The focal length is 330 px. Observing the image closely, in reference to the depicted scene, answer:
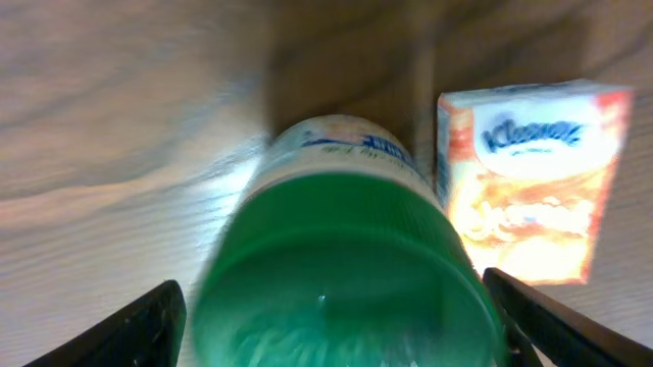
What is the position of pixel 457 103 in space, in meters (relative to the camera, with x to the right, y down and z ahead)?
(0.047, -0.028, 0.115)

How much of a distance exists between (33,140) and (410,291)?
16.8cm

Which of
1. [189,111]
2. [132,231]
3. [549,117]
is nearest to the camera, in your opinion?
[549,117]

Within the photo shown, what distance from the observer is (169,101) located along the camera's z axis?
0.133 meters

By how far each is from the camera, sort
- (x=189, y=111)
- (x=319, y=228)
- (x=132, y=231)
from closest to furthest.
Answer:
(x=319, y=228), (x=189, y=111), (x=132, y=231)

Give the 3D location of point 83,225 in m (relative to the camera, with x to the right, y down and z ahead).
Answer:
(-0.117, 0.021, 0.160)

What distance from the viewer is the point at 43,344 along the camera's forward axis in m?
0.196

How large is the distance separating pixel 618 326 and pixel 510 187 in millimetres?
129

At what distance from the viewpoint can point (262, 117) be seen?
0.135 m

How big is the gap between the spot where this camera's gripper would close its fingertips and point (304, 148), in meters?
0.046

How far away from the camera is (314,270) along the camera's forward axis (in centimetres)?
6.4

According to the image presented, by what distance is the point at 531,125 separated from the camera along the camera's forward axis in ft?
0.356

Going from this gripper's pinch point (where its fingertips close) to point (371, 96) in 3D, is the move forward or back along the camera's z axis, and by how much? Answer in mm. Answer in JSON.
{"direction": "forward", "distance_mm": 35}

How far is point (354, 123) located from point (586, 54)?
0.089 metres

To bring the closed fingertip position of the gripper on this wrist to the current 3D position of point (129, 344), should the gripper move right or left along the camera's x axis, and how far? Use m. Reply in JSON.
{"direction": "left", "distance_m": 0.038}

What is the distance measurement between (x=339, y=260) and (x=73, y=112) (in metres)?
0.137

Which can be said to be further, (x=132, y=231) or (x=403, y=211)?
(x=132, y=231)

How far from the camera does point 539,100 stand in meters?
0.107

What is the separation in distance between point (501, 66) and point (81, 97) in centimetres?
16.6

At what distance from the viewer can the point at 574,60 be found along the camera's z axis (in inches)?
4.77

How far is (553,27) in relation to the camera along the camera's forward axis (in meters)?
0.117

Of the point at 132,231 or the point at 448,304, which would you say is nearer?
the point at 448,304

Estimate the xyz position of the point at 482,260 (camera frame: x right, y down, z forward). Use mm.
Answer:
(63, 31, 132)

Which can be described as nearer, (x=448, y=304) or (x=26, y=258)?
(x=448, y=304)

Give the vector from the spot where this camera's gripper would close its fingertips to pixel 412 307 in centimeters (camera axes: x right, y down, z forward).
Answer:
(1.8, -1.0, -2.9)

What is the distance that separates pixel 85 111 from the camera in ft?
0.448

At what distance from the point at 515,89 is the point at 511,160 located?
0.029 meters
